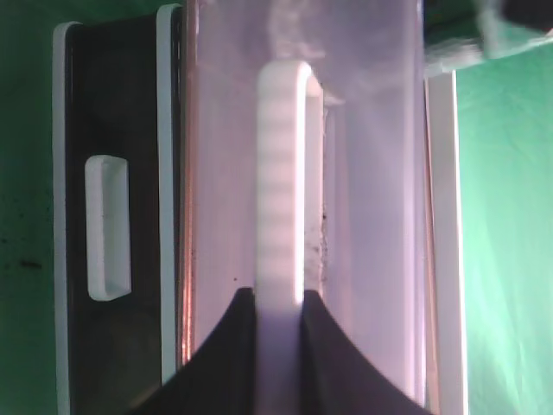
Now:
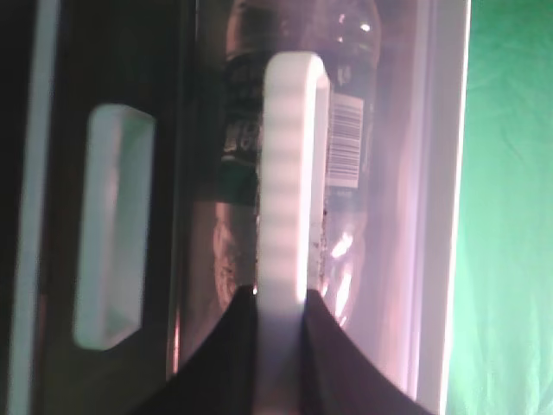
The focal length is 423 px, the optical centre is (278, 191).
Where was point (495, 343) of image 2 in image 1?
[523, 317]
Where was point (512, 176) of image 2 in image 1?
[522, 175]
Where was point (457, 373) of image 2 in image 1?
[493, 345]
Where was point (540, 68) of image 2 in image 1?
[536, 81]
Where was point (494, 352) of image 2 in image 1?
[523, 325]
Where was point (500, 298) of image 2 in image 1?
[523, 279]
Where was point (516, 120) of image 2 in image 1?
[520, 127]
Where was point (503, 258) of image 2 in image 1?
[522, 245]
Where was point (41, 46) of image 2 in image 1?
[161, 120]
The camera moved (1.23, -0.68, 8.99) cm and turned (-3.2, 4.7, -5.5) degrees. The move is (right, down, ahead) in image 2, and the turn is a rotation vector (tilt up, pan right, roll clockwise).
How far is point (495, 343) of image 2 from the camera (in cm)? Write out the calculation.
Same point in image 1: (523, 317)
Lens distortion: small
Corrected for the turn = (523, 317) rotated by (3.2, -4.7, 5.5) degrees = (464, 307)
Shift in y = 307 - 343 = -36 px
Pixels from centre = 307 - 191 = 116 px
Depth = (focal length * move down - pixels from centre * move ahead) / shift = (423 * (-0.68) - 116 * 8.99) / (-36) = (-287.64 - 1042.84) / (-36) = -1330.48 / (-36) = 37.0 cm
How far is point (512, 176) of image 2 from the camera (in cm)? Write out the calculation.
Same point in image 1: (522, 175)
Lens distortion: small
Corrected for the turn = (522, 175) rotated by (3.2, -4.7, 5.5) degrees = (480, 173)
Shift in x = 480 - 512 = -32 px
Pixels from centre = 480 - 278 = 202 px
Depth = (focal length * move right - pixels from centre * move ahead) / shift = (423 * 1.23 - 202 * 8.99) / (-32) = (520.29 - 1815.98) / (-32) = -1295.69 / (-32) = 40.5 cm
